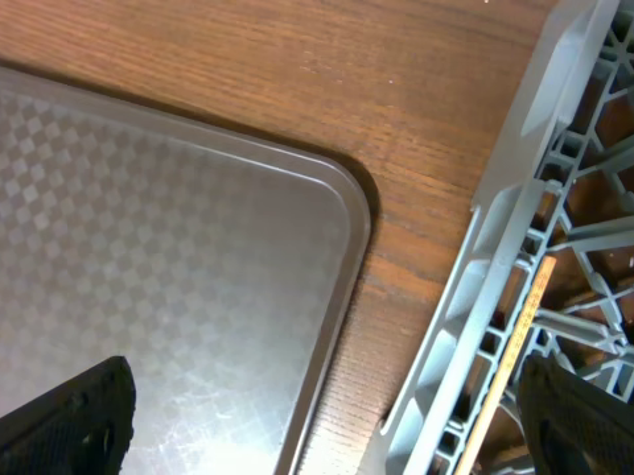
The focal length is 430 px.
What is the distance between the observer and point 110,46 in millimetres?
338

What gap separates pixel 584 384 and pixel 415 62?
0.886 ft

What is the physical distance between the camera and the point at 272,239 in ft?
1.000

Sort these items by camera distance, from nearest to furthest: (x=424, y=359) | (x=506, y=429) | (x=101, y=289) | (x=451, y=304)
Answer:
(x=451, y=304), (x=424, y=359), (x=506, y=429), (x=101, y=289)

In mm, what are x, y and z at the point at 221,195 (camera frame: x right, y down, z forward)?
(-70, -30, 313)

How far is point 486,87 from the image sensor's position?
0.292 metres

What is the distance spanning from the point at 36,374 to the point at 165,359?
0.107 metres

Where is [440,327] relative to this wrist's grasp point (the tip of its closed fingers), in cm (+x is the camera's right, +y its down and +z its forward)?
(6.9, 1.6, 14.5)

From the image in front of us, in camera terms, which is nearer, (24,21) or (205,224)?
(205,224)

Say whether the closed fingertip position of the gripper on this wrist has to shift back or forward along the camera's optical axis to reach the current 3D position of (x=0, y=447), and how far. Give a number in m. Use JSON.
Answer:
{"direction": "back", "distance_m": 0.037}

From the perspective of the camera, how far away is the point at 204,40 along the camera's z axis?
0.326m

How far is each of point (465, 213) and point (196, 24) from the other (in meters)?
0.247

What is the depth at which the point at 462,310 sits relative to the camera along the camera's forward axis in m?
0.209

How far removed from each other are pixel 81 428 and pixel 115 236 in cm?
27.3

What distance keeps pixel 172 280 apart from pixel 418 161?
7.69 inches

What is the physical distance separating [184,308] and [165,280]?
0.025m

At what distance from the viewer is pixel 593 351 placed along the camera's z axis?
0.262 metres

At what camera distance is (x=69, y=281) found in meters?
0.326

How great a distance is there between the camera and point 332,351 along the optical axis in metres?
0.288

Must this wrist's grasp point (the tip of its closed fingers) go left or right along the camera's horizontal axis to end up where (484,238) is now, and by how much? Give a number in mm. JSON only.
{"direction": "right", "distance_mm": 85}

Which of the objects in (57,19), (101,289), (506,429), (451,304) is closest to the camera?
(451,304)

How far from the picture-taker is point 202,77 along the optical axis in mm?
324

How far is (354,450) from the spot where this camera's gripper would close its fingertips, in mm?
221

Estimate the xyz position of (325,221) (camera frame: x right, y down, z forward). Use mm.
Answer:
(6, -12, 300)

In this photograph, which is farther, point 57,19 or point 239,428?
point 57,19

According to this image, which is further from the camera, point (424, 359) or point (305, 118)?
point (305, 118)

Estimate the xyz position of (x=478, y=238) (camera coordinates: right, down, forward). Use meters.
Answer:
(0.086, 0.000, 0.227)
